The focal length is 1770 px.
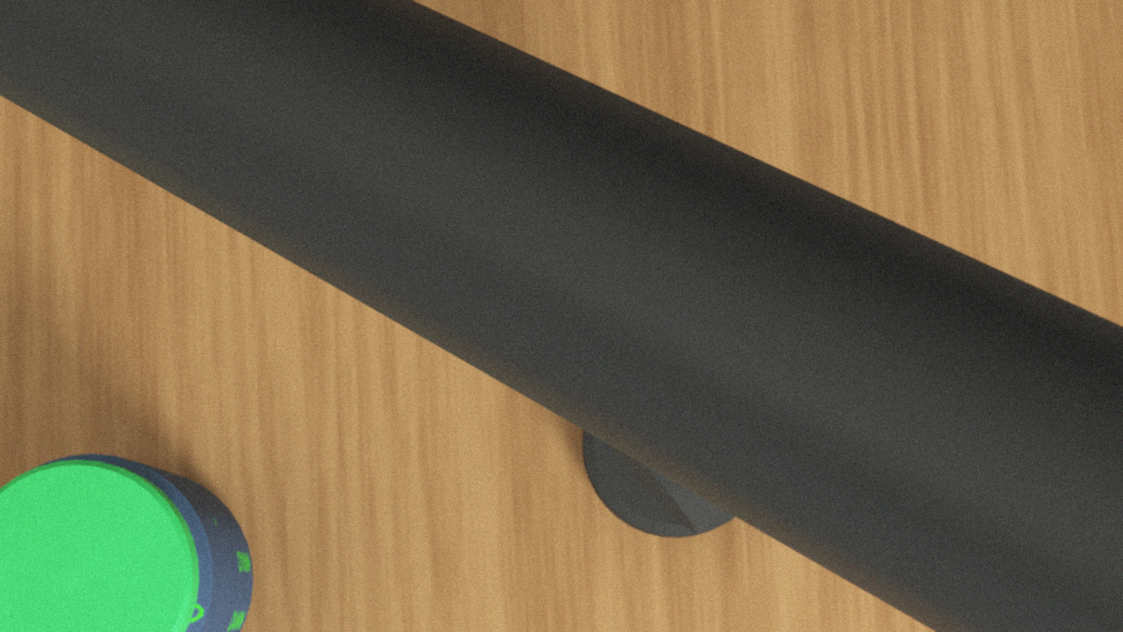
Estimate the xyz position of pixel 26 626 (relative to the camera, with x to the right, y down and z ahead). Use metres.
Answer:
(-0.183, 0.106, 0.607)

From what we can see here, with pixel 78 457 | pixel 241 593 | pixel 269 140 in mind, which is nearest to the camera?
pixel 269 140

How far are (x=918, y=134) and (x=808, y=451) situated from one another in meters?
0.557

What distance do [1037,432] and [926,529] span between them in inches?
0.67

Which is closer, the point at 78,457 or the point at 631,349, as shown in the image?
the point at 631,349

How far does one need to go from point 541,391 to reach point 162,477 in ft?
1.387

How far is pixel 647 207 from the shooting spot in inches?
8.84

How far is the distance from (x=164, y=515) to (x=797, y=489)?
1.427 feet

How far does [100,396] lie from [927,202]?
35.3 cm

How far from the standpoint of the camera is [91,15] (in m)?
0.268

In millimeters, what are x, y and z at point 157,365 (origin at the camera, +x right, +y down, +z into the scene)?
(-167, 20, 732)

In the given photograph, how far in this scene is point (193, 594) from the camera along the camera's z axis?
24.22 inches

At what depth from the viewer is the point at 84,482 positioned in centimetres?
61.5

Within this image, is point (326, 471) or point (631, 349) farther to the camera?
point (326, 471)

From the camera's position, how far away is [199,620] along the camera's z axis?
2.053 feet

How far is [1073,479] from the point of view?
196 mm

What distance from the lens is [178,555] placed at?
2.005ft

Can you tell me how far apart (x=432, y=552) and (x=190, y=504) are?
0.395 ft

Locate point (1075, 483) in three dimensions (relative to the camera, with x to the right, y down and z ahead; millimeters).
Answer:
(57, 18, 195)

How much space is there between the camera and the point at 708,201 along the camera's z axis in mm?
224

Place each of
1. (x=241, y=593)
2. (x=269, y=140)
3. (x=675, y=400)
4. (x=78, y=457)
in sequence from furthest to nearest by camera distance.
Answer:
(x=241, y=593) → (x=78, y=457) → (x=269, y=140) → (x=675, y=400)

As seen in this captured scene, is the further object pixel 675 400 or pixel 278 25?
pixel 278 25

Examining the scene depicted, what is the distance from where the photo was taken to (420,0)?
0.756 m
